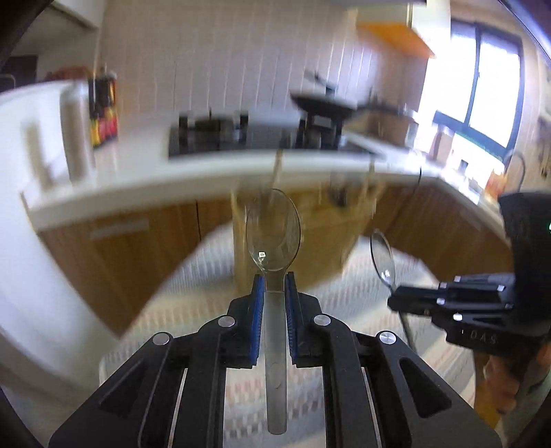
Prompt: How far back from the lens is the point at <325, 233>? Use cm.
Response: 24.5 cm

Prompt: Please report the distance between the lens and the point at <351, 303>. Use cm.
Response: 30.8 cm

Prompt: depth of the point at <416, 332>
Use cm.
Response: 26.8 cm

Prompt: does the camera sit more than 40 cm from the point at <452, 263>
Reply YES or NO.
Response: YES

